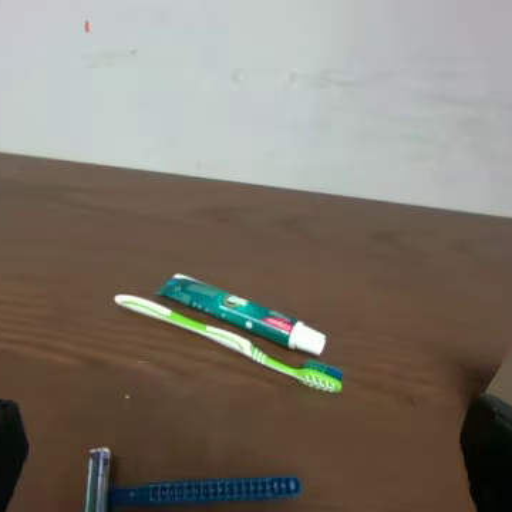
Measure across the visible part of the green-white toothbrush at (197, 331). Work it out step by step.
True size: about 18.4 cm
Endpoints: (115, 301), (342, 384)
Size in the image = sqrt((342 - 115)^2 + (384 - 301)^2) = 242 px
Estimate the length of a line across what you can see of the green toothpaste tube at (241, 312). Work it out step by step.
True size: about 13.8 cm
Endpoints: (167, 283), (323, 345)
Size in the image = sqrt((323 - 167)^2 + (345 - 283)^2) = 168 px
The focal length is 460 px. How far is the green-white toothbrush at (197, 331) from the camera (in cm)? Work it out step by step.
Depth = focal length * true size / size in the image = 460 * 18.4 / 242 = 35.0 cm
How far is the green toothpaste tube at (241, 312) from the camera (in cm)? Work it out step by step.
Depth = focal length * true size / size in the image = 460 * 13.8 / 168 = 37.8 cm
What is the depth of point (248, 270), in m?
0.440
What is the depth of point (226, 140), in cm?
59.0
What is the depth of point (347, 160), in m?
0.593
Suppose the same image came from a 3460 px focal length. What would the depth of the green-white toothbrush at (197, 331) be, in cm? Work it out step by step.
Depth = focal length * true size / size in the image = 3460 * 18.4 / 242 = 263.1 cm
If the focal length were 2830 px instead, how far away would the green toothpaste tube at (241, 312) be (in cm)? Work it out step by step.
Depth = focal length * true size / size in the image = 2830 * 13.8 / 168 = 232.5 cm
